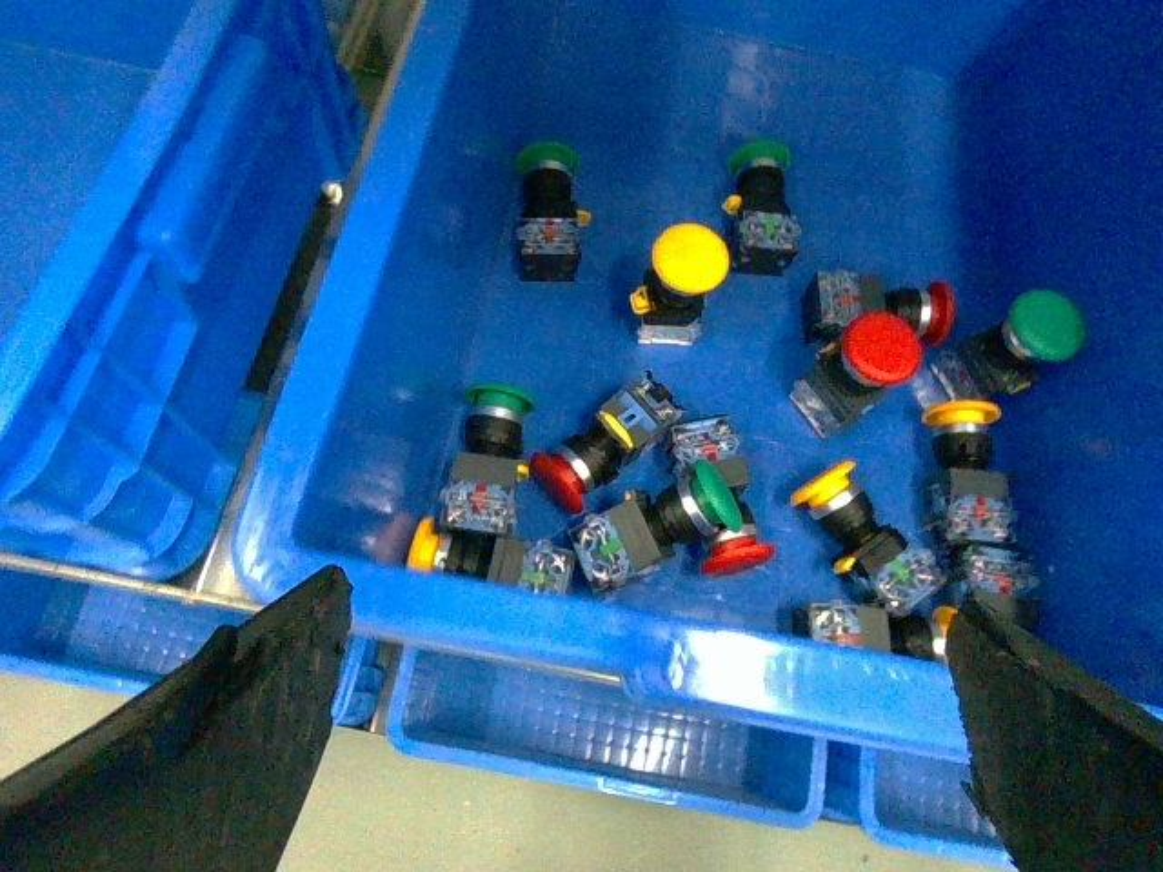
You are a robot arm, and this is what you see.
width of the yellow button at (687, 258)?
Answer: 37 mm.
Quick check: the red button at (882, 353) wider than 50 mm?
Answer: No.
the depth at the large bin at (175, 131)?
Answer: 261 mm.
